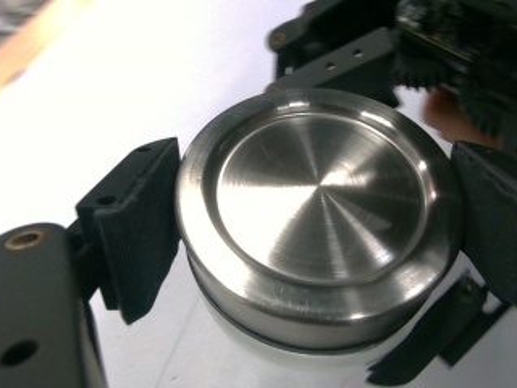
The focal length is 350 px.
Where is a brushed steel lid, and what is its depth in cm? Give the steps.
Location: (319, 201)
Endpoints: (180, 219), (461, 219)
Size in pixels = 461 − 180 = 281 px
Actual size ≈ 6.8 cm
Depth = focal length × actual size / size in pixels = 350 × 6.8 / 281 = 8.5 cm
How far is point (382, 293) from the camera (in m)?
0.075
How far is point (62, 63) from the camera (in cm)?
38.7
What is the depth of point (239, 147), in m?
0.094
